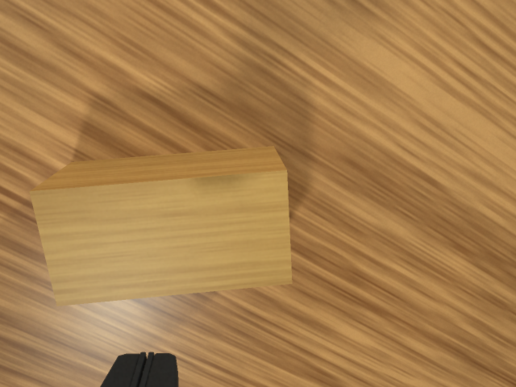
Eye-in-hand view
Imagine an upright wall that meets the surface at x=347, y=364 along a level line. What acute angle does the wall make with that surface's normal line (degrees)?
0°

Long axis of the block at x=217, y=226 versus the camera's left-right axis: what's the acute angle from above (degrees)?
4°

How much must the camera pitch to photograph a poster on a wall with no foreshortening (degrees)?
72°

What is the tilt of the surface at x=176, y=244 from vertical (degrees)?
90°

